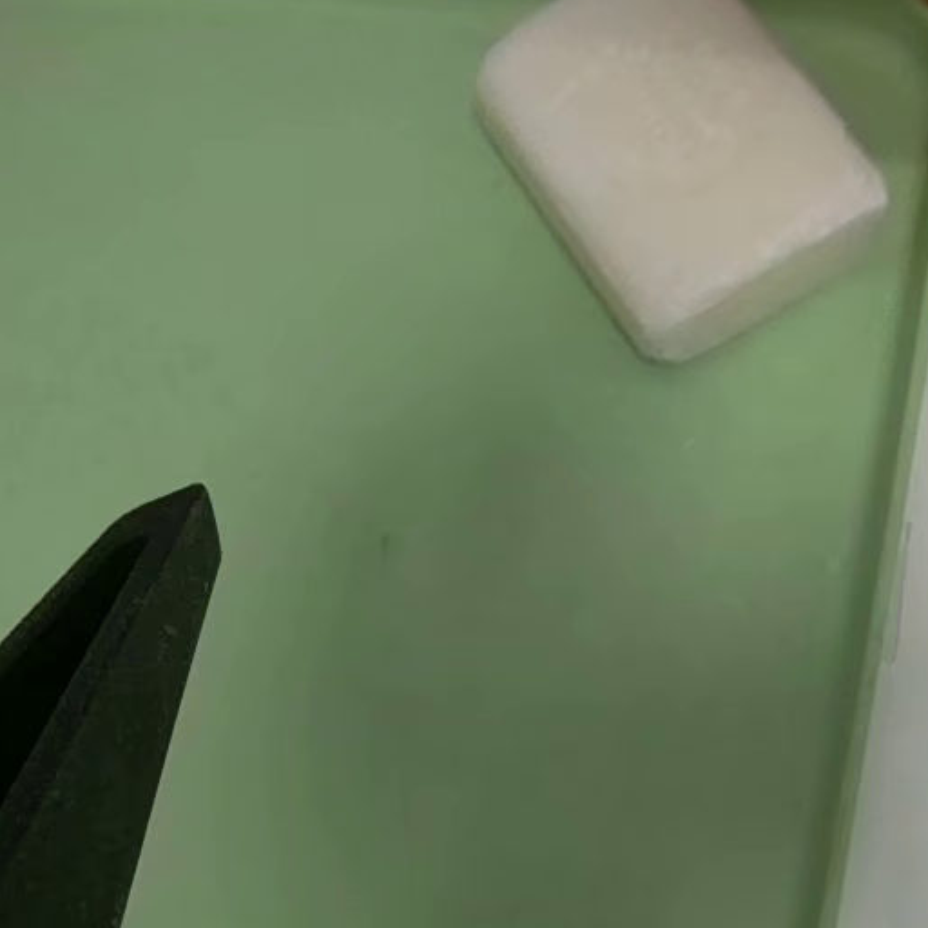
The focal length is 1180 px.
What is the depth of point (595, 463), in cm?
26.2
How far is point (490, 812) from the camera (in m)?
0.244
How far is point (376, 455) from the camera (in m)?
0.272
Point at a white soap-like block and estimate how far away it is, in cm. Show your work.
Pixel: (682, 151)
Opposite edges: (557, 233), (797, 67)
Span in pixels = √((797 − 557)² + (233 − 67)²) = 292 px
Real span ≈ 6.1 cm
Depth = focal length × real span / span in pixels = 1180 × 6.1 / 292 = 24.7 cm
